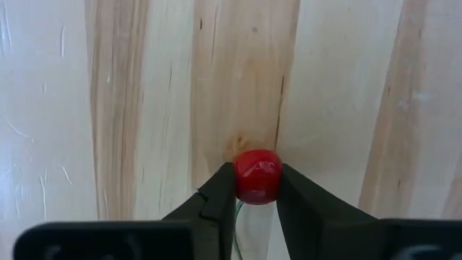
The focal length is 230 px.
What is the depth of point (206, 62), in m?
0.100
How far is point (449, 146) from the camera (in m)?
0.114
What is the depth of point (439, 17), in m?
0.099
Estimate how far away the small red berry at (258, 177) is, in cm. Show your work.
True size ~ 2.3 cm
Edges: (258, 149), (258, 204)
Apparent size = 204 - 149 = 55 px
Distance from the camera = focal length * true size / apparent size = 230 * 2.3 / 55 = 9.6 cm
